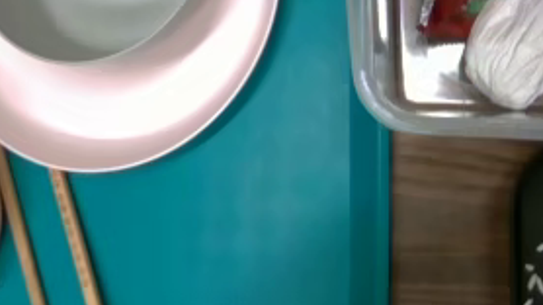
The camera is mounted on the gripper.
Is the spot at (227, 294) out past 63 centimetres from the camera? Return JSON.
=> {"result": false}
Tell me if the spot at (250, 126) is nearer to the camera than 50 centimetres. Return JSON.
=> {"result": true}
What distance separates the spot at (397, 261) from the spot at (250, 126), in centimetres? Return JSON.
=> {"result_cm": 8.9}
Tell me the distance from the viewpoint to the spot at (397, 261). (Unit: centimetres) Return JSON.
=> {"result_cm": 29.3}
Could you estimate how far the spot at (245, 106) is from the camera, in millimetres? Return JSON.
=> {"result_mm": 301}
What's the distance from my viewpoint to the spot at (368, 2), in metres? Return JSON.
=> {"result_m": 0.199}
